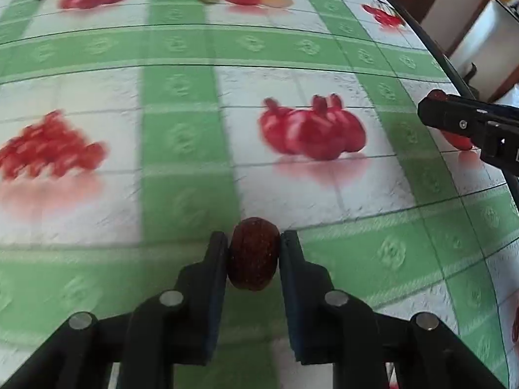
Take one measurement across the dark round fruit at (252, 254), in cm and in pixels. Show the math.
Real size ≈ 2.9 cm
Edge pixels: (248, 289), (258, 217)
Size in pixels = sqrt((258 - 248)^2 + (289 - 217)^2) = 73 px
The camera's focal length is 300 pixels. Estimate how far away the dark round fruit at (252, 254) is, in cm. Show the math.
Distance = focal length * real size / size in pixels = 300 * 2.9 / 73 = 11.9 cm
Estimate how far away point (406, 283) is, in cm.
17.1
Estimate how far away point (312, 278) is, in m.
0.085
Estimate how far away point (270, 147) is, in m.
0.207
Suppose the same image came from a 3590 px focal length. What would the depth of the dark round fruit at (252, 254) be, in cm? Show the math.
Distance = focal length * real size / size in pixels = 3590 * 2.9 / 73 = 142.6 cm
